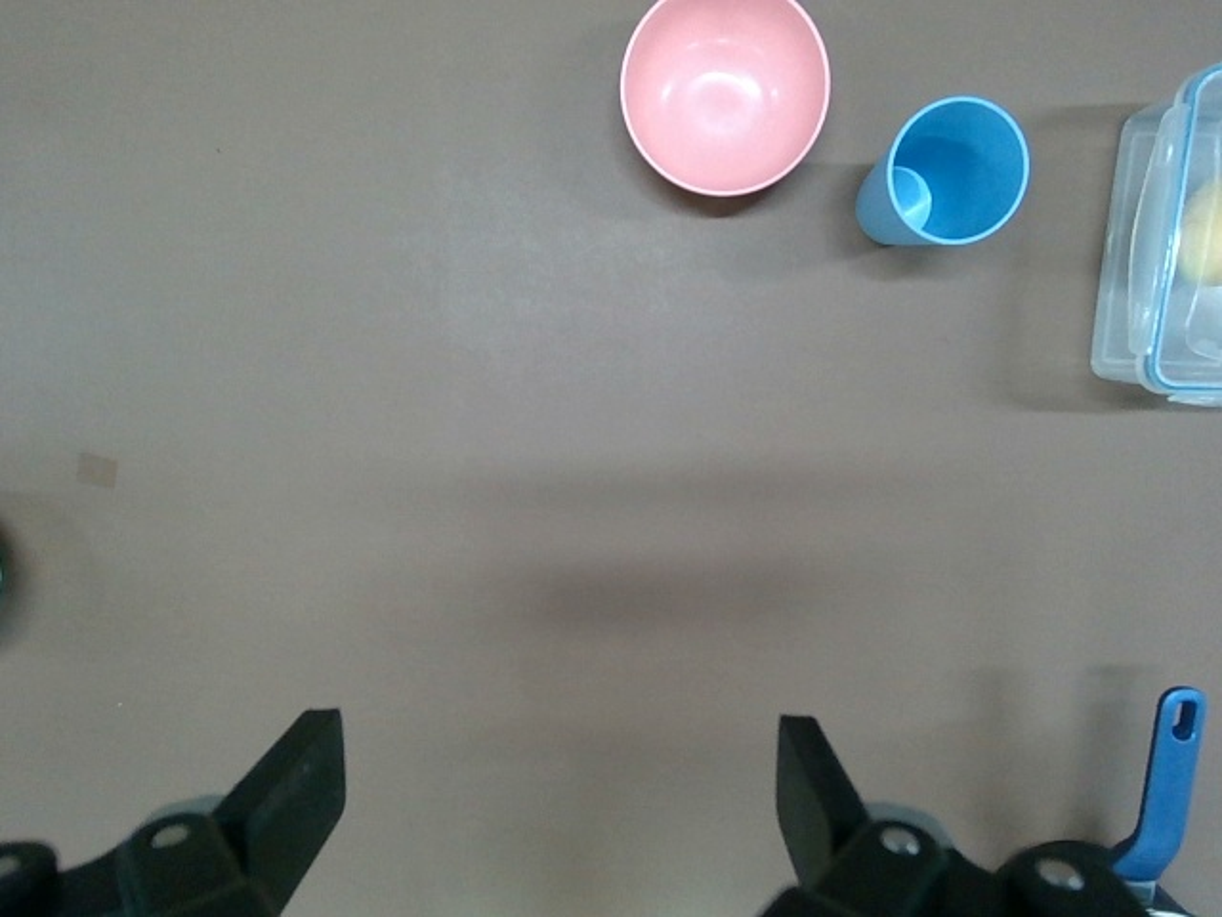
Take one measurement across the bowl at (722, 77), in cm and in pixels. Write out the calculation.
Physical size ≈ 13.4 cm
Opposite edges: (621, 98), (827, 98)
Apparent size = 827 - 621 = 206 px
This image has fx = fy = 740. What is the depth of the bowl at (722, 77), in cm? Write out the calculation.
Distance = focal length * physical size / apparent size = 740 * 13.4 / 206 = 48.1 cm
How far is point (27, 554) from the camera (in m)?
0.58
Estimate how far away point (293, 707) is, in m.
0.59
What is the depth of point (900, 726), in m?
0.59
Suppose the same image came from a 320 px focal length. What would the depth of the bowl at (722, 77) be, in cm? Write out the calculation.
Distance = focal length * physical size / apparent size = 320 * 13.4 / 206 = 20.8 cm
